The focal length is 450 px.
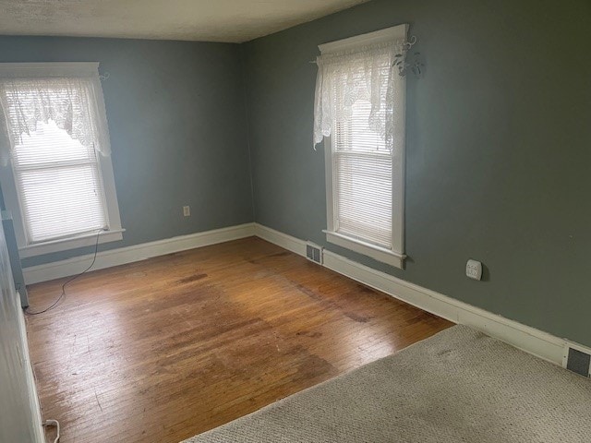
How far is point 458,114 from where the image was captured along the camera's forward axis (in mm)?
2779

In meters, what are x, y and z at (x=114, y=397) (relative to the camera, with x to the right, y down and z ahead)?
(-0.98, 0.95, 2.41)

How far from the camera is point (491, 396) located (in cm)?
224

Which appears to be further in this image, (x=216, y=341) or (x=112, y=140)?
(x=112, y=140)

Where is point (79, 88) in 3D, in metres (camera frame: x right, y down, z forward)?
(-1.94, -1.20, 4.03)

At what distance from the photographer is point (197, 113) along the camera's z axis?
15.7ft

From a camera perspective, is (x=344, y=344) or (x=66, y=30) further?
(x=66, y=30)

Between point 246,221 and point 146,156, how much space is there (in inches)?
54.5

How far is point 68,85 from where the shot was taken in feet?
13.0

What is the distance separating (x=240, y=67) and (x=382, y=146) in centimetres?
230

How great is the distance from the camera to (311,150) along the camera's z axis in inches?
164

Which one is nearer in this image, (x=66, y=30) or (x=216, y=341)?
(x=216, y=341)

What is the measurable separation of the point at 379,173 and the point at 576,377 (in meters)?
1.82

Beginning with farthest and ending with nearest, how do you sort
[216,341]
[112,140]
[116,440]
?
[112,140] > [216,341] > [116,440]

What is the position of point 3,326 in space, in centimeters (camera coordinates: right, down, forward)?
(-94, 34, 145)

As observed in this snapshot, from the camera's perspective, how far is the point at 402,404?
2.21m

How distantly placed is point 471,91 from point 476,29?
349 mm

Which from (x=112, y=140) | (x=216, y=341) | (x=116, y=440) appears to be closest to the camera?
(x=116, y=440)

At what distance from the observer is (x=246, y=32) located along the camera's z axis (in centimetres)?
423

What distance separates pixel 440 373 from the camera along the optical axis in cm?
245

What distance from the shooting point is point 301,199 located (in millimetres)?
4480

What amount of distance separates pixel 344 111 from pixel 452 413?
7.59 feet

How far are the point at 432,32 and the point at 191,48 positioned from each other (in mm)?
2682
